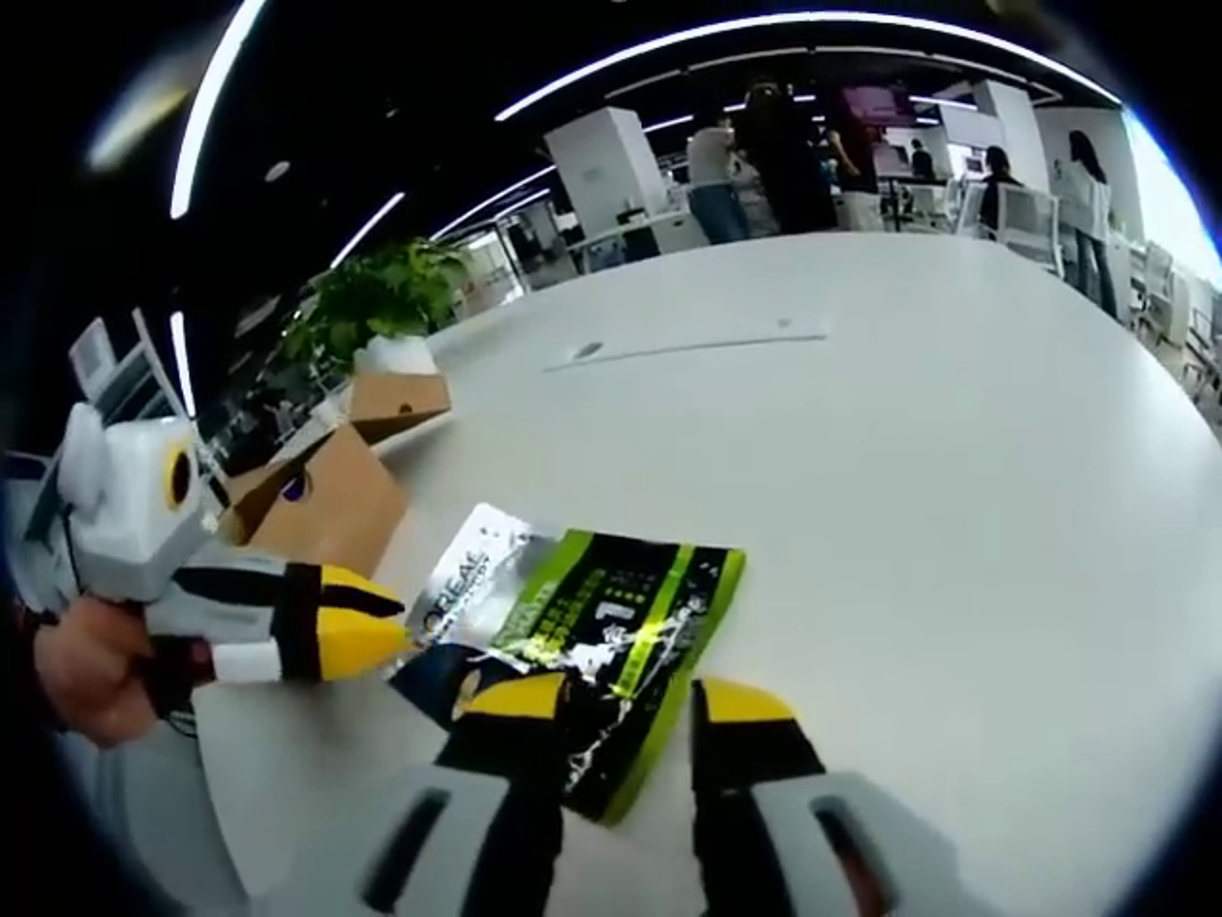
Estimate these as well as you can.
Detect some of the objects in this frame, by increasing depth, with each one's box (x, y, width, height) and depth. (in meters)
1. black and green pouch: [391, 504, 354, 321], 0.152 m
2. brown cardboard box: [220, 374, 231, 203], 0.227 m
3. green potted plant: [284, 239, 178, 134], 0.543 m
4. white tissue: [355, 336, 82, 38], 0.627 m

